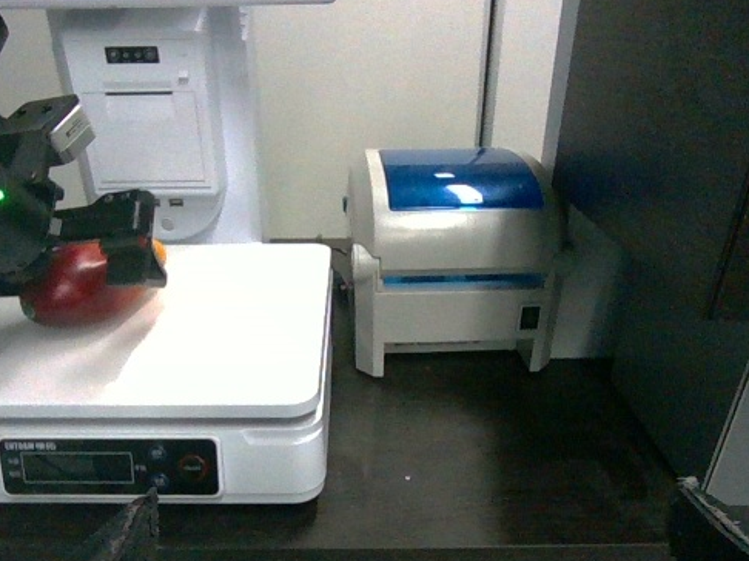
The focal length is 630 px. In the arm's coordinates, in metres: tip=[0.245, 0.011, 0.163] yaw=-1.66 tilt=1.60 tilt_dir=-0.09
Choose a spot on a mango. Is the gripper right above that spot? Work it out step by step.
Mango: at (74, 285)
Spot straight below the gripper: below the image
Error right in the image ≈ -0.194 m
Error up in the image ≈ 0.305 m
Image right, in the arm's axes = (cos(yaw), sin(yaw)) = (cos(-1.66), sin(-1.66)) = (-0.089, -0.996)
Image up, in the arm's axes = (-sin(yaw), cos(yaw)) = (0.996, -0.089)
Move = error right × image right + error up × image up = -0.194 × (-0.089, -0.996) + 0.305 × (0.996, -0.089) = (0.321, 0.166) m
New position = tip + move = (0.245, 0.011) + (0.321, 0.166) = (0.566, 0.177) m
Distance to move = √(0.321² + 0.166²) = 0.361 m
Lined up (within 0.02 m)? 0.361 ≥ 0.02, so no
